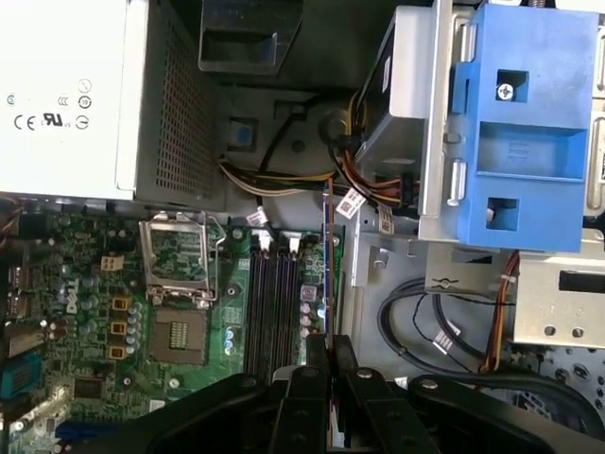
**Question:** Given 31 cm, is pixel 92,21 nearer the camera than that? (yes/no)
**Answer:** yes

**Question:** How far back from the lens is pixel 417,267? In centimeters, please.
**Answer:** Its depth is about 29.4 cm.

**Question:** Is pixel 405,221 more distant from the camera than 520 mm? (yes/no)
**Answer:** no

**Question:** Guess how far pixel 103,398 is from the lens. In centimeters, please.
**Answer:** Estimated at 28.4 cm.

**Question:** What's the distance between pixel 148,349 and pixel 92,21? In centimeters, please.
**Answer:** approx 22.5 cm

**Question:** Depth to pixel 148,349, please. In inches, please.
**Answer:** It's roughly 11.1 in from the lens.

